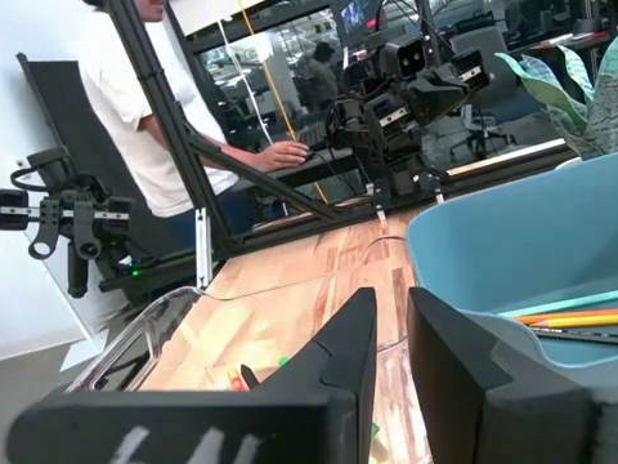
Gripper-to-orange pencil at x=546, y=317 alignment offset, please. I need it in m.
right: 0.157, down: 0.143
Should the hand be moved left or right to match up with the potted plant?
right
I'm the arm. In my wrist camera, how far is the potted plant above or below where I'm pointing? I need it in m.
up: 0.011
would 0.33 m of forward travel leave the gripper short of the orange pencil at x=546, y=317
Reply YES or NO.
NO
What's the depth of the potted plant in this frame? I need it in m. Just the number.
0.435
